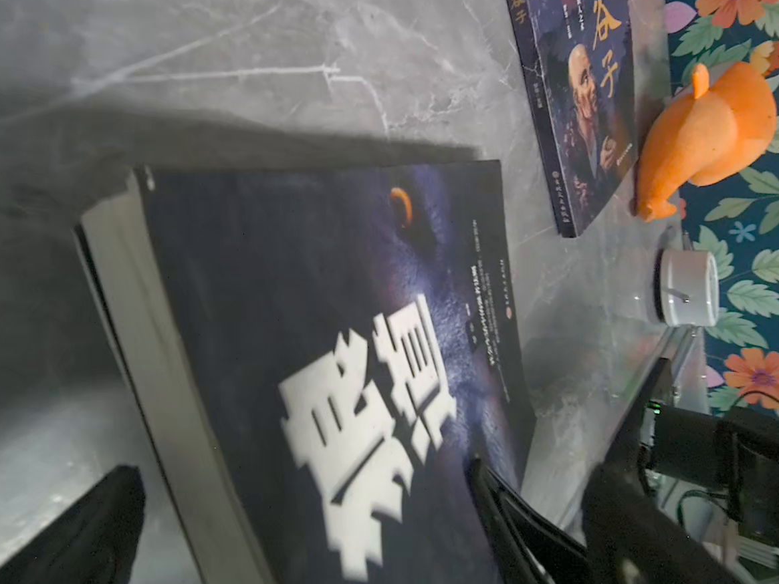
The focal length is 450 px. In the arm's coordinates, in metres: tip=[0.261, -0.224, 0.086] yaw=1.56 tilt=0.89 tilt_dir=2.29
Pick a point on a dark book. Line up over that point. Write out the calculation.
Dark book: pixel (340, 350)
Spot straight below the gripper: (306, 467)
Error right in the picture ≈ 0.018 m
Error up in the picture ≈ 0.023 m
Picture right, in the arm's axes = (cos(yaw), sin(yaw)) = (cos(1.56), sin(1.56)) = (0.011, 1.000)
Picture up, in the arm's axes = (-sin(yaw), cos(yaw)) = (-1.000, 0.011)
Move = error right × picture right + error up × picture up = 0.018 × (0.011, 1.000) + 0.023 × (-1.000, 0.011) = (-0.023, 0.018) m
Target = tip + move = (0.261, -0.224) + (-0.023, 0.018) = (0.238, -0.206) m
Distance to move = √((-0.023)² + 0.018²) = 0.029 m
Already lined up (within 0.02 m)? 0.029 ≥ 0.02, so no
